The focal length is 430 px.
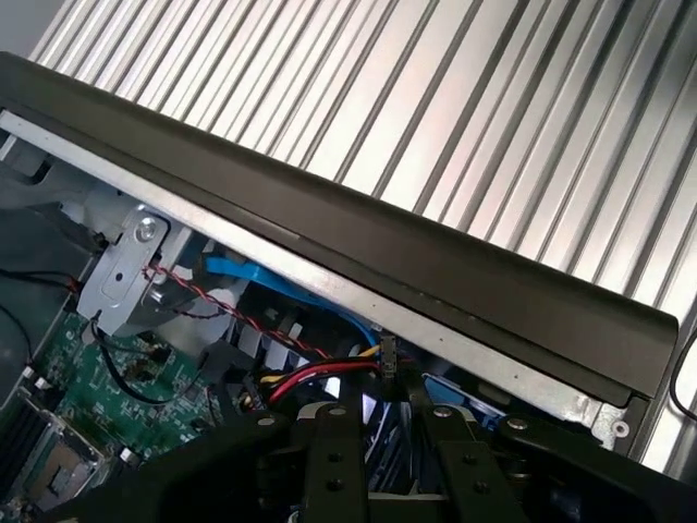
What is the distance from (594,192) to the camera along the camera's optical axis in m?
0.328

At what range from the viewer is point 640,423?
0.435 feet

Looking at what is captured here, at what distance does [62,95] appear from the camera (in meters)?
0.258

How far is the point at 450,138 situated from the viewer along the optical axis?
374 mm

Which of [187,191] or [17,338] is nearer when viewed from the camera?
[187,191]

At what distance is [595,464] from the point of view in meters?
0.085

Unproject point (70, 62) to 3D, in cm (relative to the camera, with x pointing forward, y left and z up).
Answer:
(53.7, 35.2, 25.8)

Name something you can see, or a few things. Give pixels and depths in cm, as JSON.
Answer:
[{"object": "case wall", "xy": [359, 256], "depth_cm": 17.2}]

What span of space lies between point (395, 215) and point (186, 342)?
272mm

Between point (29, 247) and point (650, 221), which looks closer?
point (650, 221)

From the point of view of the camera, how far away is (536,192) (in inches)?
13.40

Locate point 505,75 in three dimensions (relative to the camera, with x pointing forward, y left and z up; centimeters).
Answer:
(37.7, -14.0, 16.9)

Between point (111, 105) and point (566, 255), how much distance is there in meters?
0.323

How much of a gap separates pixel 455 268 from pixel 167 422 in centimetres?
29.8

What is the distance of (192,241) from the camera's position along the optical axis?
8.48 inches

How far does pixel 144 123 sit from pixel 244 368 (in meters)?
0.150

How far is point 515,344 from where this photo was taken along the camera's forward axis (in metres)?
0.148

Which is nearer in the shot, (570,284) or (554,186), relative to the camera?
(570,284)
